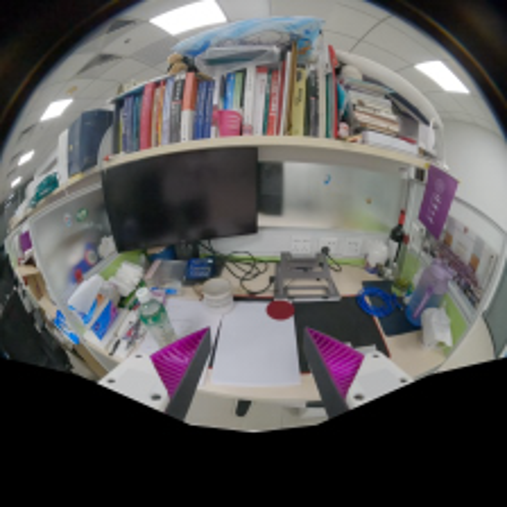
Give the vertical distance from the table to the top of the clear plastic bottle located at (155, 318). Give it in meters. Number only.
0.208

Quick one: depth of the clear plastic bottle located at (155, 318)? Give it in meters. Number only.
0.347

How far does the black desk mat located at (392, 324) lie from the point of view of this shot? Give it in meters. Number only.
0.480

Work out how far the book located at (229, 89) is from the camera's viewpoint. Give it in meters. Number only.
0.417

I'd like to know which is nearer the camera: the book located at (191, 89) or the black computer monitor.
book

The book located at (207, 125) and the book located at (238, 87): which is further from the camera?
book located at (207, 125)

